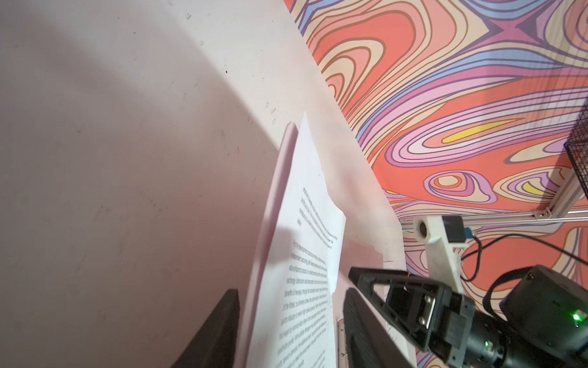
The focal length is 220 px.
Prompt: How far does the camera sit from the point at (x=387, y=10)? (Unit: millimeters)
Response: 340 mm

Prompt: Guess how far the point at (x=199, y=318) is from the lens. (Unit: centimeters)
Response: 13.5 cm

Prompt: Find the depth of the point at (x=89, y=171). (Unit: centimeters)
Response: 10.0 cm

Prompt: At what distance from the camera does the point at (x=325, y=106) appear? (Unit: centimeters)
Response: 38.0 cm

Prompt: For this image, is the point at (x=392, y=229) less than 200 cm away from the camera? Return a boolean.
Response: true

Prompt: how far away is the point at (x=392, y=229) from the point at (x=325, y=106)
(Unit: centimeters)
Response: 50.1 cm

